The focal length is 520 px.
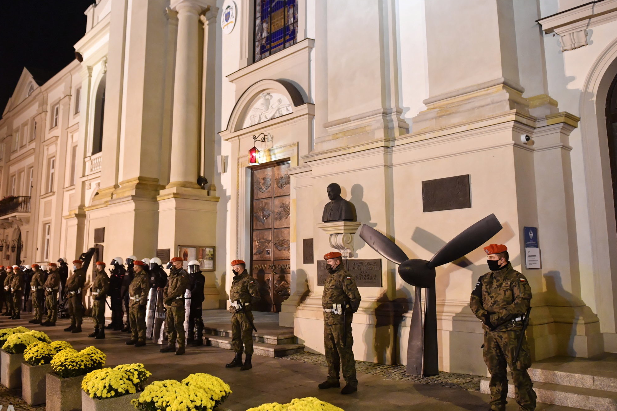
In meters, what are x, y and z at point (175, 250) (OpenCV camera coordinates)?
(-3.98, 1.34, 15.60)

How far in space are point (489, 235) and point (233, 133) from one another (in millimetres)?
10022

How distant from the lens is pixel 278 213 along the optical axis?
1455cm

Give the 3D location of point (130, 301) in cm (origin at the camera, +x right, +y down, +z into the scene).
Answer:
(-403, 218, 1189)

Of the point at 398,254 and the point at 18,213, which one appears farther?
the point at 18,213

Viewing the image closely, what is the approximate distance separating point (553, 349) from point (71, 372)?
6.58 metres

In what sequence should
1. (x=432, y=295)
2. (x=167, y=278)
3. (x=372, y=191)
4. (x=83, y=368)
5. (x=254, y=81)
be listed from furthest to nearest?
1. (x=254, y=81)
2. (x=167, y=278)
3. (x=372, y=191)
4. (x=432, y=295)
5. (x=83, y=368)

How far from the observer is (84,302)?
19.3 m

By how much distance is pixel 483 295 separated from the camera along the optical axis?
6.11m

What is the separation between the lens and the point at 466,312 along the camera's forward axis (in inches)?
316

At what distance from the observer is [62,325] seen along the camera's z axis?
54.0 feet

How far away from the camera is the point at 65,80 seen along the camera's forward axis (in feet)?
97.6

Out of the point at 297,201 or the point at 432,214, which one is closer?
the point at 432,214

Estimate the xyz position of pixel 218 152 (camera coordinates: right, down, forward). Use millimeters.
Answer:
(-2900, -1720, 16728)

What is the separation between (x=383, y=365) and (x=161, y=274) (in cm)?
604

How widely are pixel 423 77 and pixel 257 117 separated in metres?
6.48

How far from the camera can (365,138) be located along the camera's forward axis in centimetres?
989

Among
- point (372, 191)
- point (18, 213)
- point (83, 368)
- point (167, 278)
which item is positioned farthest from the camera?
point (18, 213)

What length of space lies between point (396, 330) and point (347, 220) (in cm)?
215

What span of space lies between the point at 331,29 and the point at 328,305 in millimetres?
6260

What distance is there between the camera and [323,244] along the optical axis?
34.0ft

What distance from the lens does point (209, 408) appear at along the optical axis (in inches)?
182

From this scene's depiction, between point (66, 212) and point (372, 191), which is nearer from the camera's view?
point (372, 191)
